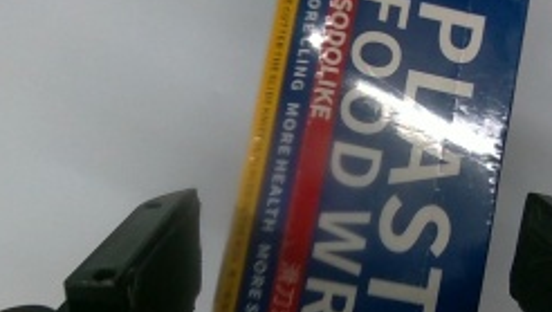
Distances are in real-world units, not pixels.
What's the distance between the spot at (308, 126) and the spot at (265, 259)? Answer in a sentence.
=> Between the spot at (308, 126) and the spot at (265, 259), the distance is 27mm.
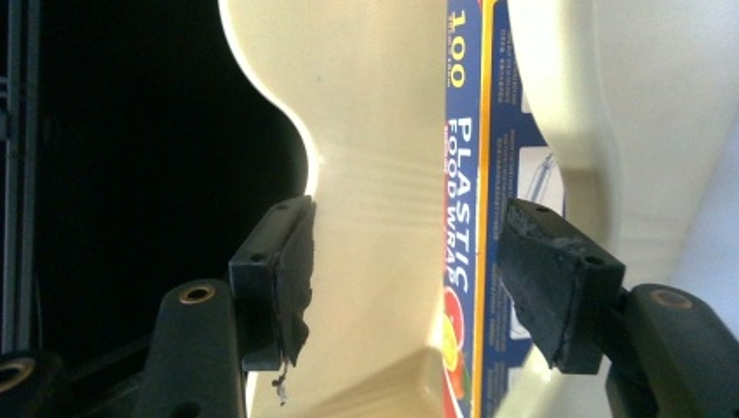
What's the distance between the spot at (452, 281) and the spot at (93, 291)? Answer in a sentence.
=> Between the spot at (452, 281) and the spot at (93, 291), the distance is 856mm.
